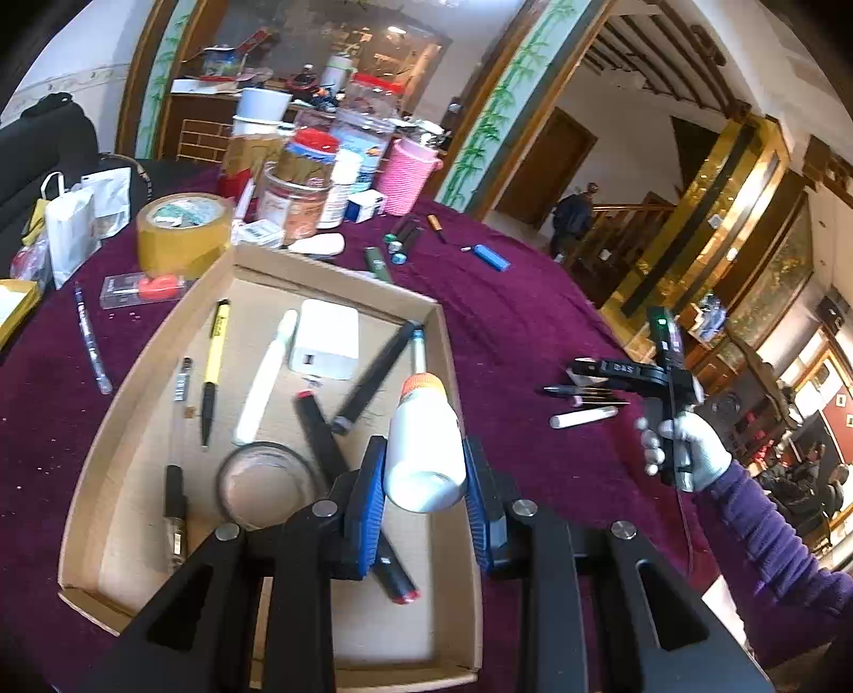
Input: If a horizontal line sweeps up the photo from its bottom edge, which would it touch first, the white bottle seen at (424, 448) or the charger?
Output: the white bottle
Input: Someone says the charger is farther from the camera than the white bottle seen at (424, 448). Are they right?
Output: yes
